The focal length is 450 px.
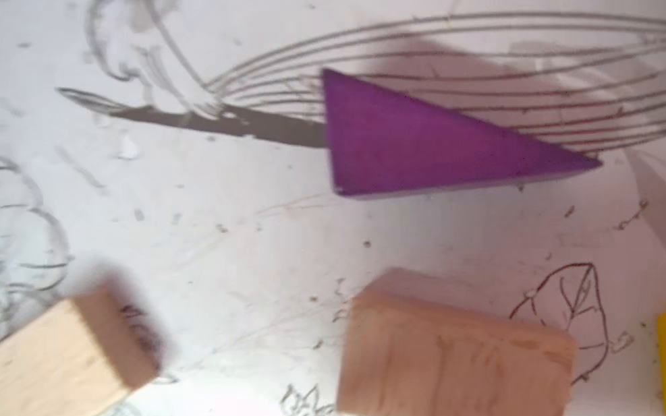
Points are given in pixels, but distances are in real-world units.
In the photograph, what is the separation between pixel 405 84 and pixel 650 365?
101mm

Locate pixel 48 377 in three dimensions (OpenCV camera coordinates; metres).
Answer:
(-0.075, 0.044, 0.136)

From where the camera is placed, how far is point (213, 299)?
0.141m

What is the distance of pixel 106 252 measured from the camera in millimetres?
148

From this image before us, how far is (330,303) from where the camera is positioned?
132 millimetres

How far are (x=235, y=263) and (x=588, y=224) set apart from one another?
3.98 inches

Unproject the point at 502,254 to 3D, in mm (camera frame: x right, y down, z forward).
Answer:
(48, 12, 121)

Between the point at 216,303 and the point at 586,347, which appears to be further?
the point at 216,303

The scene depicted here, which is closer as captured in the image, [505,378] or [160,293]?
[505,378]

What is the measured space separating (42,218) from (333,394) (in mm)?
97

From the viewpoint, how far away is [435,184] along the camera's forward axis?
98 millimetres

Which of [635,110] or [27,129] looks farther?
[27,129]

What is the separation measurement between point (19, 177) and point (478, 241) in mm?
133

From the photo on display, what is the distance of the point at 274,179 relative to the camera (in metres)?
0.137

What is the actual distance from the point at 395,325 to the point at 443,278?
22 mm

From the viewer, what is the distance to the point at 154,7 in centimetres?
14.5

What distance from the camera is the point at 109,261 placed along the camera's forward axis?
148 millimetres

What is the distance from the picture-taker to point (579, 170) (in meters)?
0.092

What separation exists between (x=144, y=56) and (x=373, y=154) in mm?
79

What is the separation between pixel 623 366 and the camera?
0.369ft

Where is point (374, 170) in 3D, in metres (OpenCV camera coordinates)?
(0.010, -0.007, 0.100)
